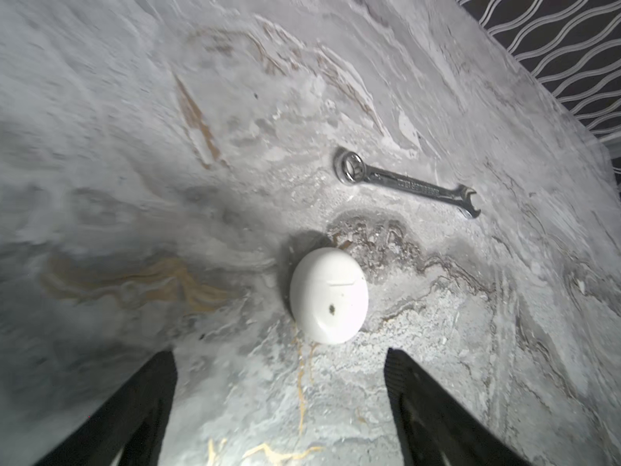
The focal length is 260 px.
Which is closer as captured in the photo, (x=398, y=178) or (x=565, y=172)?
(x=398, y=178)

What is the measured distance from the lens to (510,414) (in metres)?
0.26

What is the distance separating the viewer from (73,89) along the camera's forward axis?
0.342 feet

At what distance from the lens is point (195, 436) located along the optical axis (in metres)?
0.12

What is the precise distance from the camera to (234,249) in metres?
0.14

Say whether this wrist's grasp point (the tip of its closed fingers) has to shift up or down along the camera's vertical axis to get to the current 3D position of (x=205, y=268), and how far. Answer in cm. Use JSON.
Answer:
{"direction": "up", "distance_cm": 2.9}

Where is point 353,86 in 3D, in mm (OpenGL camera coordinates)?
(34, 111, -210)

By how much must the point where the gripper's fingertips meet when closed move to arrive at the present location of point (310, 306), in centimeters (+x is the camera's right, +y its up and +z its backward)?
(1.1, 1.0, -4.2)

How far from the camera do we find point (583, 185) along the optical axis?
1.615 ft

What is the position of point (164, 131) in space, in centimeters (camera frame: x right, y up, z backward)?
(-7.5, 4.9, -12.4)

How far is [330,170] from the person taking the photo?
7.22 inches

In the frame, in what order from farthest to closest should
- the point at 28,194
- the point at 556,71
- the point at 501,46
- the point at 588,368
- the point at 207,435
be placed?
the point at 556,71 > the point at 501,46 > the point at 588,368 > the point at 207,435 > the point at 28,194

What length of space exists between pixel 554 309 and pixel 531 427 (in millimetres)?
138

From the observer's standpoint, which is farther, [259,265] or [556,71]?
[556,71]

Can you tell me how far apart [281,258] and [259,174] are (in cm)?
4.8

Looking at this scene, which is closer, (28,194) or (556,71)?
(28,194)

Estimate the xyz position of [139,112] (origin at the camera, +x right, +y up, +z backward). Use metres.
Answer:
(-0.085, 0.056, -0.119)

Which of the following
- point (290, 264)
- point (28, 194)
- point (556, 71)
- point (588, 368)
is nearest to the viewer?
point (28, 194)

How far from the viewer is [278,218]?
0.508 ft

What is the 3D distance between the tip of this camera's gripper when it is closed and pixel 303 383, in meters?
0.06

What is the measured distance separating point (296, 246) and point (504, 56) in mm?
460

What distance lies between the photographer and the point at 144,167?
117 millimetres

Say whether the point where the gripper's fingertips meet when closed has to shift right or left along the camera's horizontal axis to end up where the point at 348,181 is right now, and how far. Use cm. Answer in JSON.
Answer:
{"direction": "right", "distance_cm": 3.7}

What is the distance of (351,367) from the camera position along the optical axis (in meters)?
0.17

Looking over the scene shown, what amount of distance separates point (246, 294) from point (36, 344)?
8.4 centimetres

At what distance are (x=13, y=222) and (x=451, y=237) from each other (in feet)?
0.96

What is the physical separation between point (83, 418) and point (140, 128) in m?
0.12
